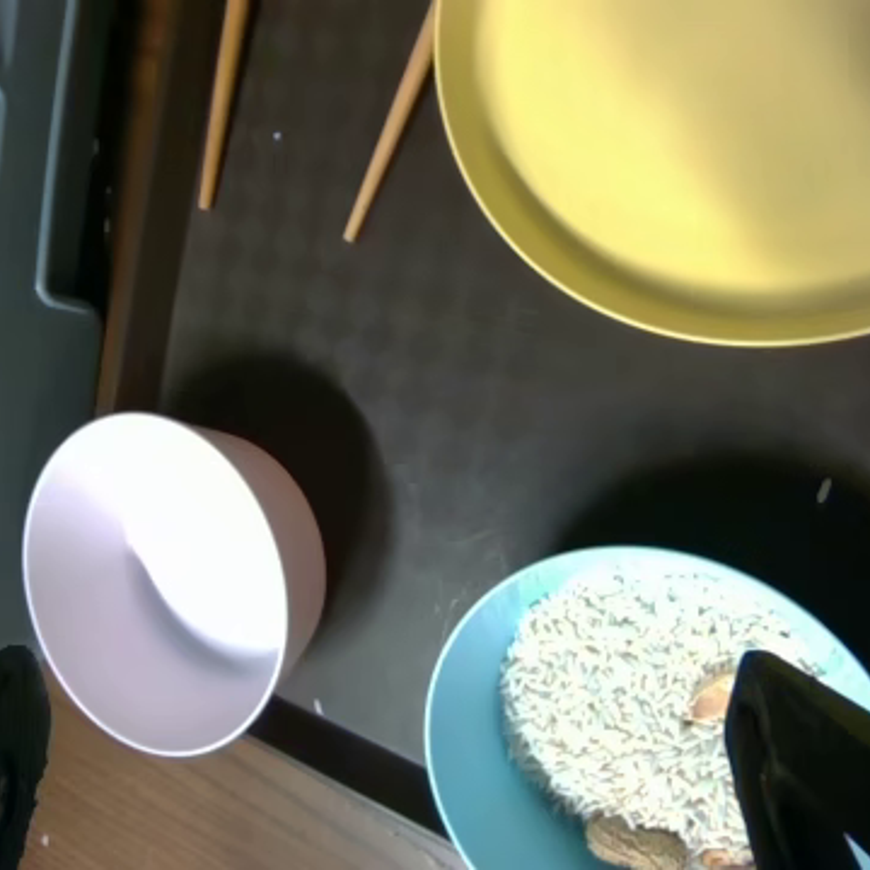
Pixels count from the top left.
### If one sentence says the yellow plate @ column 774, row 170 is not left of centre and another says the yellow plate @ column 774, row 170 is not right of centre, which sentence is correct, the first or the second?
the first

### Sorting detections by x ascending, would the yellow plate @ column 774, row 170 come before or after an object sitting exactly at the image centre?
after

